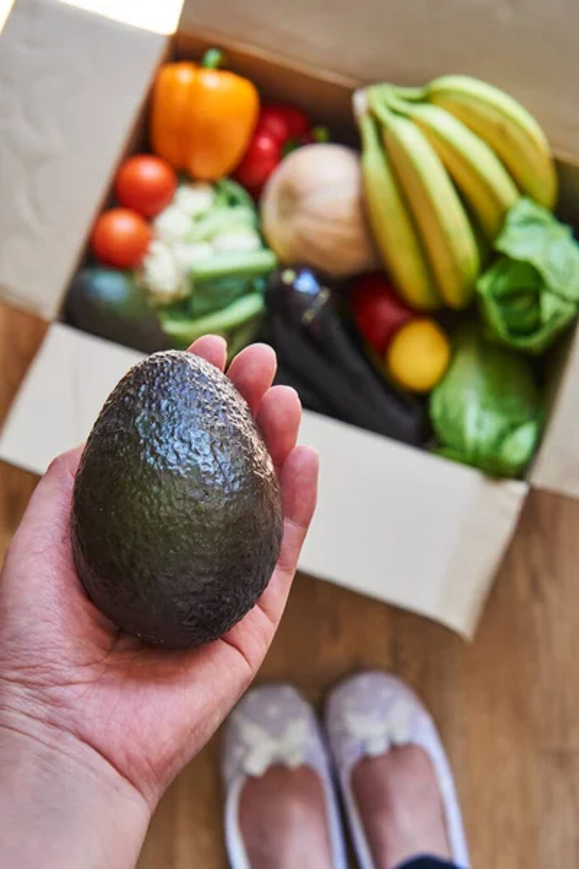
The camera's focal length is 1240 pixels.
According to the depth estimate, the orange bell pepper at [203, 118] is 41.2 inches from the camera.
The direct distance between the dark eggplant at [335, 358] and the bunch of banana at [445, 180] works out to 6.8 inches.
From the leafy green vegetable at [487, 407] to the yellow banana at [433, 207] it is 6.6 inches.
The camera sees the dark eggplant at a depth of 41.5 inches.
